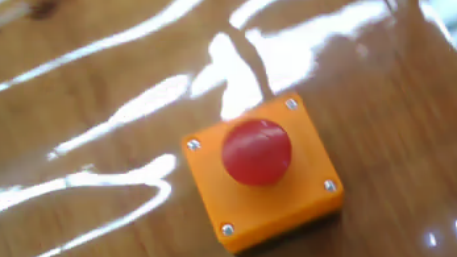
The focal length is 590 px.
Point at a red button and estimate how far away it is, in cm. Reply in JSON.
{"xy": [256, 145], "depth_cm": 31.4}
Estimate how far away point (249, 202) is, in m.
0.34
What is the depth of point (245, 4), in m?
0.43
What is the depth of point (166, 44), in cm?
42.8
